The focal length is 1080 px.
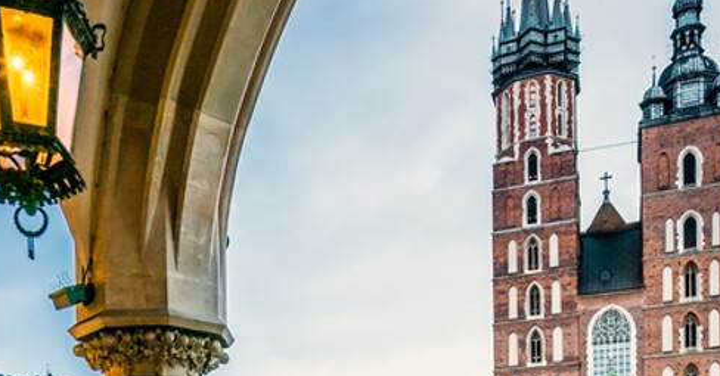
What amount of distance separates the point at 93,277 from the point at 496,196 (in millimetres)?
61614

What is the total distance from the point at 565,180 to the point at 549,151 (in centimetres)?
208

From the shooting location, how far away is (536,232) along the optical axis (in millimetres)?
65503

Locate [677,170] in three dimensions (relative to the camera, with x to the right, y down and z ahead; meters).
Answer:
(17.64, -1.01, 61.73)

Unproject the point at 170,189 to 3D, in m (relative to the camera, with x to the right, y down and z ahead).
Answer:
(-1.15, 0.01, 6.43)

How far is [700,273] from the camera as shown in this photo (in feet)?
197

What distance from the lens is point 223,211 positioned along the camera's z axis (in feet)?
22.2

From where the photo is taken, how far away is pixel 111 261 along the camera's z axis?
20.5ft

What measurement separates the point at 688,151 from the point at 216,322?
191 feet

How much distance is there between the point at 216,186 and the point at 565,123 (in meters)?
61.5

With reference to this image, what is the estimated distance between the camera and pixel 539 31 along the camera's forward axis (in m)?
68.2

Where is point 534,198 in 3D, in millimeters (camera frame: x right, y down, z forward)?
(10425, 600, 65850)

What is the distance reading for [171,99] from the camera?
20.9 ft

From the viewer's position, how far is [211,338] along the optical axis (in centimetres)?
647

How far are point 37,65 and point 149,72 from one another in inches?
111

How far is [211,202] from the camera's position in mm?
6571

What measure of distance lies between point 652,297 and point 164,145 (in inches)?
2276

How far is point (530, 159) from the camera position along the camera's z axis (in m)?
66.3
